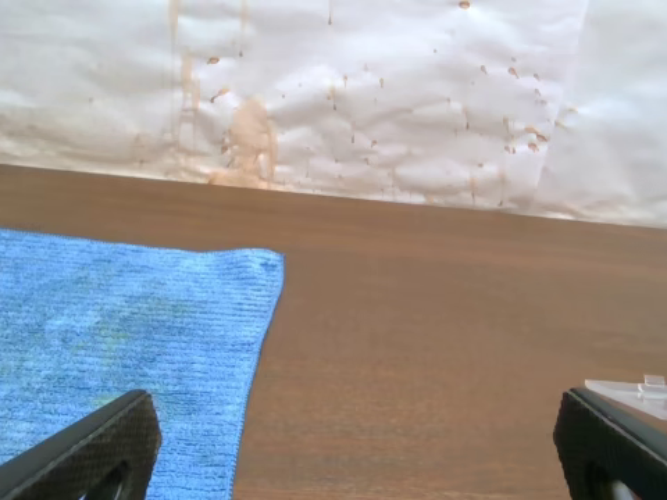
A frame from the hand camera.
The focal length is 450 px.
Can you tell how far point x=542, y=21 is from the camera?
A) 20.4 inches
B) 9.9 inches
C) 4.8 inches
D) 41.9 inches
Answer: A) 20.4 inches
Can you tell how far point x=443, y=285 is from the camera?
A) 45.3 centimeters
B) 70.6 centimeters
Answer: A) 45.3 centimeters
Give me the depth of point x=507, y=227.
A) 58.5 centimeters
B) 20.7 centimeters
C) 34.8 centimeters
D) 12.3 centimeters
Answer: A) 58.5 centimeters
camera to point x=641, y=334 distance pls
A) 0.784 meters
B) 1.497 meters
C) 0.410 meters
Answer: C) 0.410 meters
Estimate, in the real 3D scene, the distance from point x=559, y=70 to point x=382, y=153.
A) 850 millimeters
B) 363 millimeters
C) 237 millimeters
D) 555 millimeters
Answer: C) 237 millimeters
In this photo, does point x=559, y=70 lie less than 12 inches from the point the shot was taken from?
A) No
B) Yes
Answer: A) No
